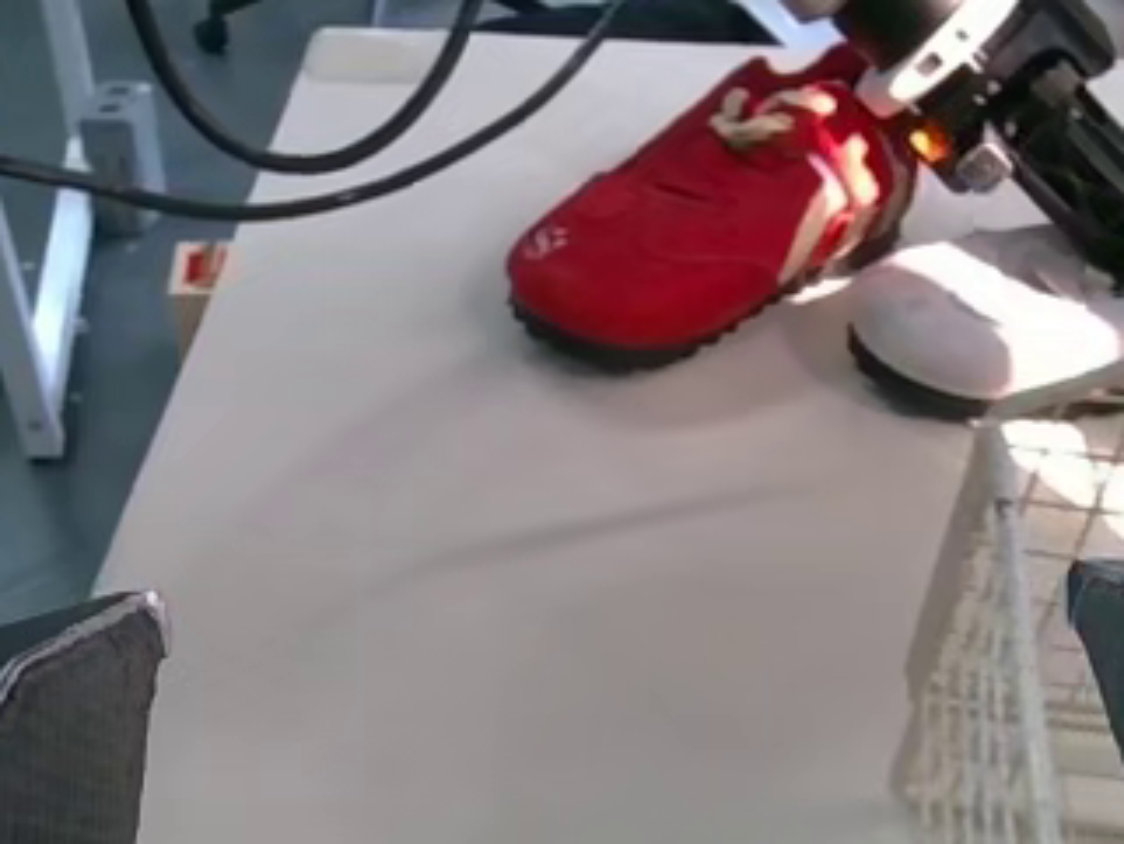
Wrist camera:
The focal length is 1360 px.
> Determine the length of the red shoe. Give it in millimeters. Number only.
132
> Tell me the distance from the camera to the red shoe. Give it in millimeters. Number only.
431
